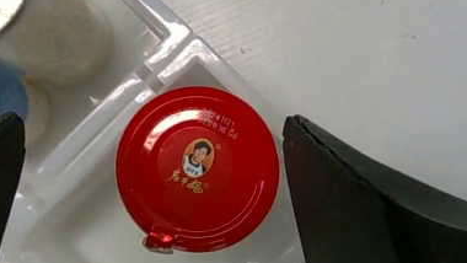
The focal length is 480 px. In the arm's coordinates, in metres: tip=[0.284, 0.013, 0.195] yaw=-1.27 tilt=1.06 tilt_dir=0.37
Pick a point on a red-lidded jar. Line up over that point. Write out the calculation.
Red-lidded jar: at (199, 157)
Spot straight below the gripper: (172, 133)
Error right in the image ≈ 0.012 m
Error up in the image ≈ -0.010 m
Image right, in the arm's axes = (cos(yaw), sin(yaw)) = (cos(-1.27), sin(-1.27)) = (0.296, -0.955)
Image up, in the arm's axes = (-sin(yaw), cos(yaw)) = (0.955, 0.296)
Move = error right × image right + error up × image up = 0.012 × (0.296, -0.955) + (-0.010) × (0.955, 0.296) = (-0.006, -0.014) m
Goal = tip + move = (0.284, 0.013) + (-0.006, -0.014) = (0.278, -0.001) m
Length of the move = √((-0.006)² + (-0.014)²) = 0.015 m
Lined up before the move (within 0.02 m)? 0.015 < 0.02, so yes
